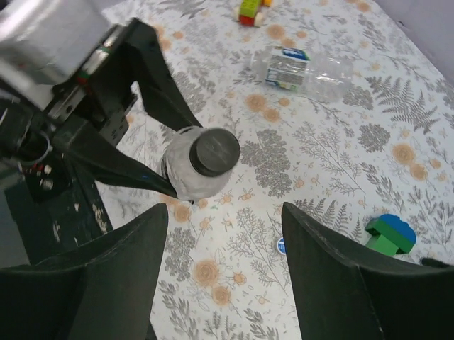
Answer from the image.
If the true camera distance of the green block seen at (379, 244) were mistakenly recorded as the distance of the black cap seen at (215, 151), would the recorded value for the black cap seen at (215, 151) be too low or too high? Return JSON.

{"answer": "too high"}

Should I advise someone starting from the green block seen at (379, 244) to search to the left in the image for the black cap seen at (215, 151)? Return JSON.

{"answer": "yes"}

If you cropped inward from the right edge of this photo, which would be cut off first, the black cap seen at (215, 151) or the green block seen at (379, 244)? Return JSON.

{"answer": "the green block"}

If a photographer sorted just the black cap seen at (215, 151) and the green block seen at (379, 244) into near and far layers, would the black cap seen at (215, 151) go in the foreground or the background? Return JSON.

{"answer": "the foreground"}

